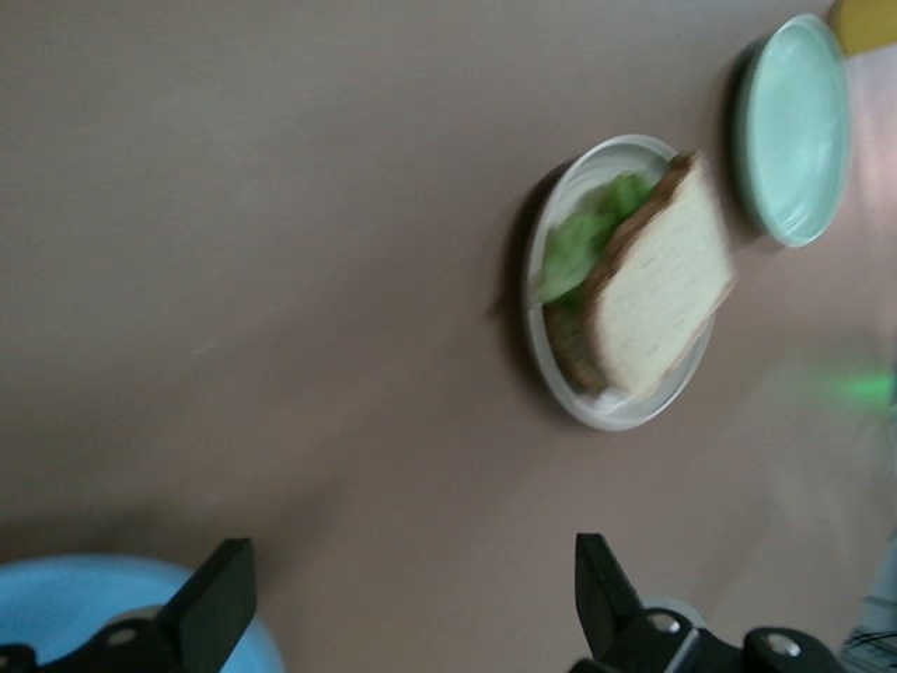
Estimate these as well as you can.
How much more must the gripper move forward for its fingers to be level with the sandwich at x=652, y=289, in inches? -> Looks like 7.7 in.
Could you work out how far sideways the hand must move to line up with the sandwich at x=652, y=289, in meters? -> About 0.140 m right.
